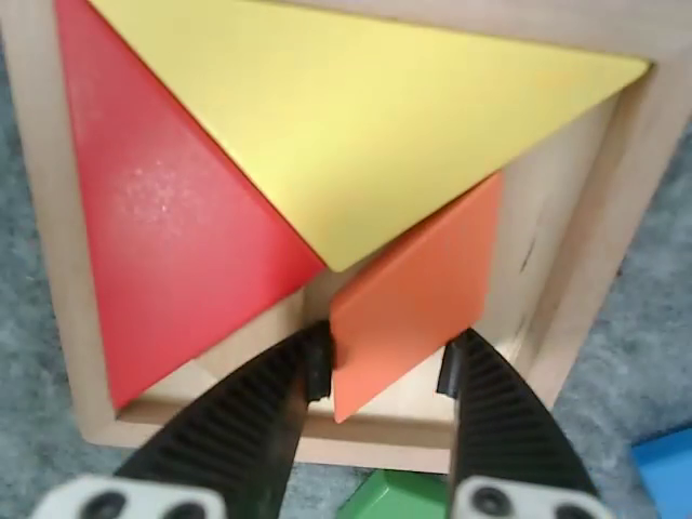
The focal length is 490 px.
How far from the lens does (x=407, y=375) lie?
0.465 ft

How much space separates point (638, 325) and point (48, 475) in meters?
0.176

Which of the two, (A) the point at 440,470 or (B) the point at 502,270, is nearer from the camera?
(B) the point at 502,270

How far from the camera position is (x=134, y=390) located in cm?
13.7

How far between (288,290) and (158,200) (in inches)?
1.42

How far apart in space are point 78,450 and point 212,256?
8.3cm

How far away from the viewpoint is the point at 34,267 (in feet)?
0.384

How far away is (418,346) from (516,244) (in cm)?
3.5

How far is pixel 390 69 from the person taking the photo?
94 mm

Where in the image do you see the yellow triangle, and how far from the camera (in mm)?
(358, 120), 99 mm

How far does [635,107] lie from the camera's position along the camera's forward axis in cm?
9.7

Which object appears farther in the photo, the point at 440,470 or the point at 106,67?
the point at 440,470

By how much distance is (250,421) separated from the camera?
0.302 feet

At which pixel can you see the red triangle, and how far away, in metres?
(162,216), 0.108 metres

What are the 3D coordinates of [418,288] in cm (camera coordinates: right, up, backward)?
(1.9, -0.8, -11.7)

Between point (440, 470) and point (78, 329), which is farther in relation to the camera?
point (440, 470)

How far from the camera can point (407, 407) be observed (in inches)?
5.82

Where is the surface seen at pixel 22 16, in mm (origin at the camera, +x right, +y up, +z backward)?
(-58, 43, -89)

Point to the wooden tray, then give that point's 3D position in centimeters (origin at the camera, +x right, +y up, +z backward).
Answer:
[631,185], at (6.1, 1.5, -10.4)

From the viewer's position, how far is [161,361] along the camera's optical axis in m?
0.131
